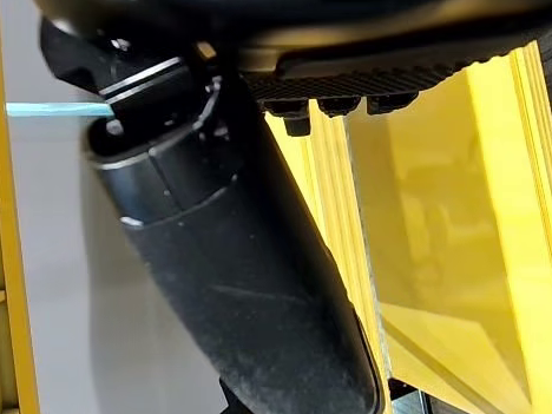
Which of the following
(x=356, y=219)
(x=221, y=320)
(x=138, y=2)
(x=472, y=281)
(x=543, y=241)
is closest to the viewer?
(x=138, y=2)

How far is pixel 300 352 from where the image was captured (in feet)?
0.33

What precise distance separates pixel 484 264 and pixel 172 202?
0.59 metres

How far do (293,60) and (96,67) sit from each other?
0.04 meters

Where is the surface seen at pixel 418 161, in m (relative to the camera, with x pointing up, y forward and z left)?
(0.085, 0.633, -0.260)

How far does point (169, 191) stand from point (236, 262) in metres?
0.02

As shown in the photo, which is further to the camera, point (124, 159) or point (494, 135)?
point (494, 135)

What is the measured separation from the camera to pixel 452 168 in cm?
56.5

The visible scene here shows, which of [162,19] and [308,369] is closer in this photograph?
[162,19]

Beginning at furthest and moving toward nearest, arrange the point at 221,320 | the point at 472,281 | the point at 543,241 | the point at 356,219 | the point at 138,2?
the point at 472,281, the point at 543,241, the point at 356,219, the point at 221,320, the point at 138,2

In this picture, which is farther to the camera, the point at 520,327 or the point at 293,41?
the point at 520,327

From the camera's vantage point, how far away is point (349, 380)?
107 mm

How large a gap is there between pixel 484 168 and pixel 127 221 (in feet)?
1.83

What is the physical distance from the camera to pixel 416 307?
0.70m

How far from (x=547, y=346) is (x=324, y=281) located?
55.5 centimetres

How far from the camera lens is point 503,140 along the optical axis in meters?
0.48

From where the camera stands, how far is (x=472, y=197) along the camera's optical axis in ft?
1.78

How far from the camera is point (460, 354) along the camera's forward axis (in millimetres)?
623

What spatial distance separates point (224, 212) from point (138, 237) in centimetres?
2.1

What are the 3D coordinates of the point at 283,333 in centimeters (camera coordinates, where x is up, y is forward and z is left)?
(-3.4, 9.7, -0.2)

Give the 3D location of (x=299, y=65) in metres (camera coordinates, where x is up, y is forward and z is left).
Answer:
(0.029, 0.071, -0.005)

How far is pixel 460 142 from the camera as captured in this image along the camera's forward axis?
0.54m

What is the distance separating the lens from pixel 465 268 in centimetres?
58.0
